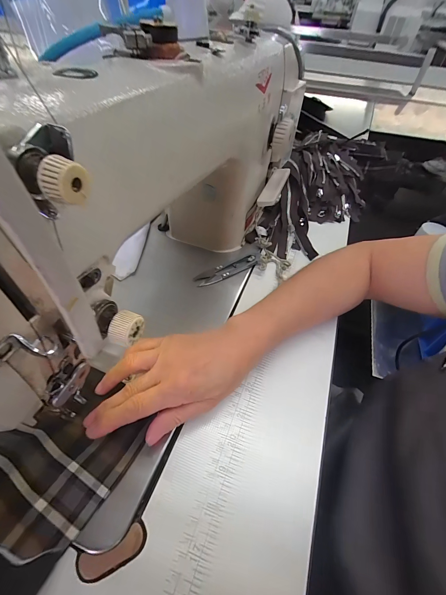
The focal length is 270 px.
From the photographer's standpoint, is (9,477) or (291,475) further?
(291,475)

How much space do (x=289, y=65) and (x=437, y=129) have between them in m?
0.594

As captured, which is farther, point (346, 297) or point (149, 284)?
point (149, 284)

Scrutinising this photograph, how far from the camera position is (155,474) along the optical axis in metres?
0.218

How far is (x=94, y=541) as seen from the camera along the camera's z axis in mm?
187

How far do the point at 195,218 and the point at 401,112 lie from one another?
84.2 cm

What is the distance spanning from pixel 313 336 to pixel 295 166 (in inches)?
13.10

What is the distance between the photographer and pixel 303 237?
42.0 cm

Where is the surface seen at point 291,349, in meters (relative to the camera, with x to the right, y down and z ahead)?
(0.073, 0.056, 0.291)

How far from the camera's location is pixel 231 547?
0.623 ft

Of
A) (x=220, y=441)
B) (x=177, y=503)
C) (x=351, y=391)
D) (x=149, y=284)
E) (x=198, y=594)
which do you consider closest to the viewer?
(x=198, y=594)

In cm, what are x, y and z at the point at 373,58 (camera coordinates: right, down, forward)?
(41.3, -65.9, 74.9)

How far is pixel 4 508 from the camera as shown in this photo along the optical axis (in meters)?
0.173

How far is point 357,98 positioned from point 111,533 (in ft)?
3.474

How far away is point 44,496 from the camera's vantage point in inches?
7.61

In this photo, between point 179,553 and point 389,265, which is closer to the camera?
point 179,553

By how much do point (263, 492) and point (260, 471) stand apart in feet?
0.046

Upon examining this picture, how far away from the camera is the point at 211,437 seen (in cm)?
23.6

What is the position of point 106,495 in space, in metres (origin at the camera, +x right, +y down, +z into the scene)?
(-0.086, 0.146, 0.201)

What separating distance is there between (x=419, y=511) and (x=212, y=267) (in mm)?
303

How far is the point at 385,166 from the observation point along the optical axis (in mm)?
654

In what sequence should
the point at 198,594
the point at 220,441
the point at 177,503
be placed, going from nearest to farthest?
1. the point at 198,594
2. the point at 177,503
3. the point at 220,441

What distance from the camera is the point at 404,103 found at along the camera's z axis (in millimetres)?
810
